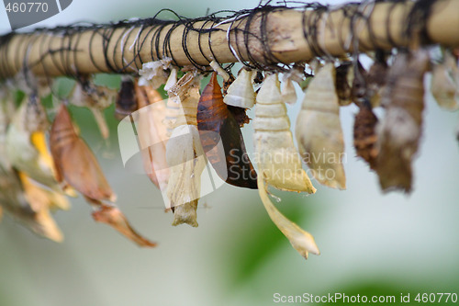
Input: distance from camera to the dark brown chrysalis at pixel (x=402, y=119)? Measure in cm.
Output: About 16.6 cm
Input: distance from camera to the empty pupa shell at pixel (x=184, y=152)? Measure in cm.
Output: About 21.9 cm
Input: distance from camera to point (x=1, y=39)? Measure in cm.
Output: About 25.8 cm
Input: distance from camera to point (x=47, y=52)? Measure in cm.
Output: About 24.2 cm
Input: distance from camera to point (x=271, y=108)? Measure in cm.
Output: About 19.7 cm
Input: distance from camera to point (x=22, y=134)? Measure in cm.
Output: About 24.8 cm
